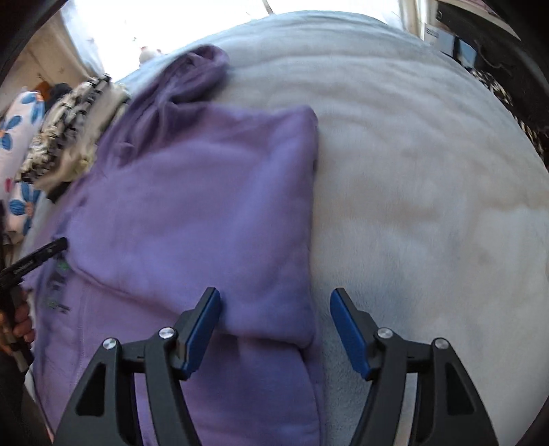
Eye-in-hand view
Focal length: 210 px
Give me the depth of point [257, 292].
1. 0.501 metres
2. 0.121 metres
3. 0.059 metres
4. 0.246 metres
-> 2. 0.121 metres
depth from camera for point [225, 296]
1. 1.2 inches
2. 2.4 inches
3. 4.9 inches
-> 3. 4.9 inches
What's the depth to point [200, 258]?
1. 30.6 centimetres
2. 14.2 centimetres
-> 2. 14.2 centimetres
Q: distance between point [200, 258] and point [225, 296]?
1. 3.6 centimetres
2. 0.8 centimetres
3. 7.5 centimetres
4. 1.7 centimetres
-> 1. 3.6 centimetres
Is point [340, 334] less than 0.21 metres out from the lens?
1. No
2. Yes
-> 2. Yes
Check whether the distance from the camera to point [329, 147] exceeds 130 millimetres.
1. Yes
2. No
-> 1. Yes
